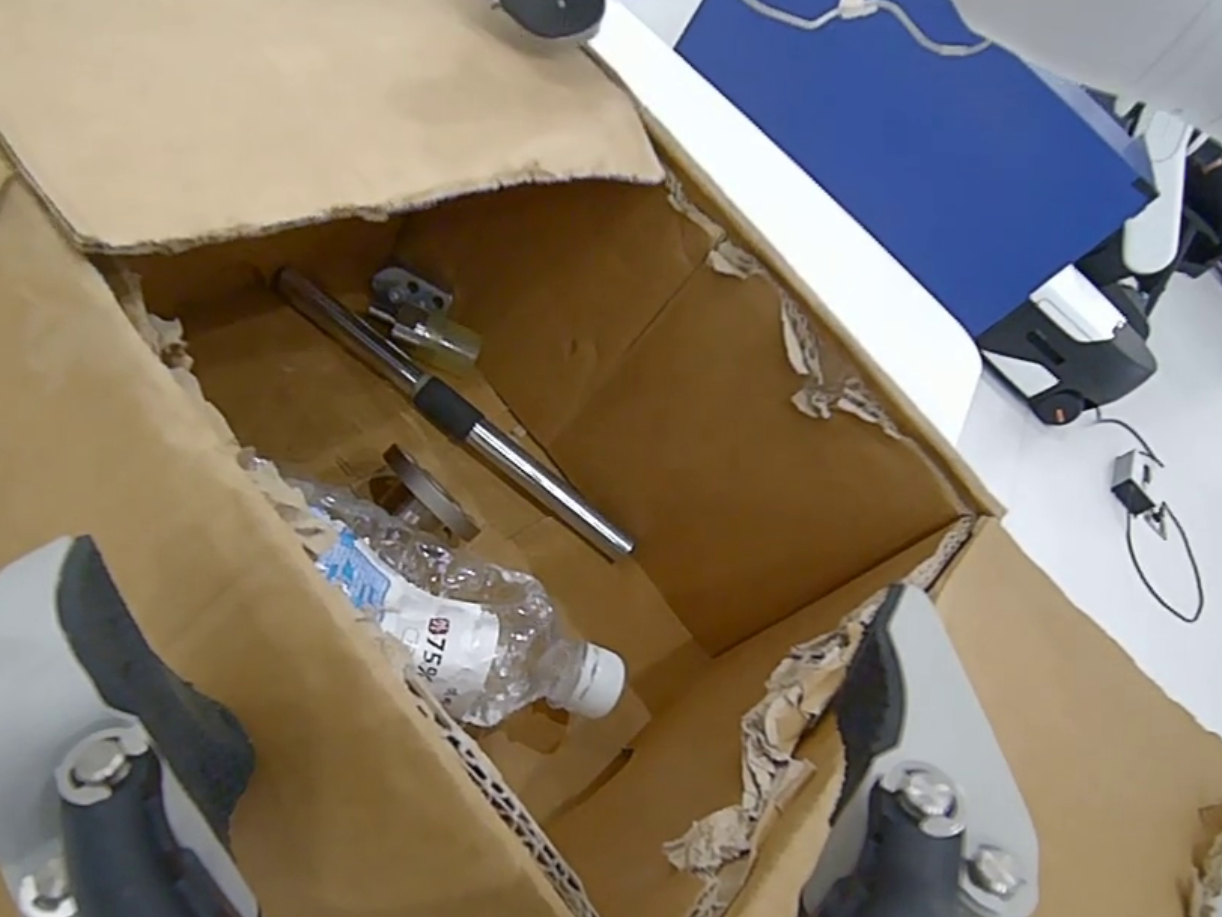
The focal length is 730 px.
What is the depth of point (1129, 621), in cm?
200.6
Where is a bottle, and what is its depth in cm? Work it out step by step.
Position in the image: (482, 631)
Edge pixels: (315, 482), (558, 707)
Apparent size = sqrt((558 - 315)^2 + (707 - 482)^2) = 331 px
True size: about 12.9 cm
Distance from the camera = focal length * true size / apparent size = 730 * 12.9 / 331 = 28.5 cm
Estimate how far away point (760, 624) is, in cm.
34.4
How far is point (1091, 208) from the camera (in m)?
0.883
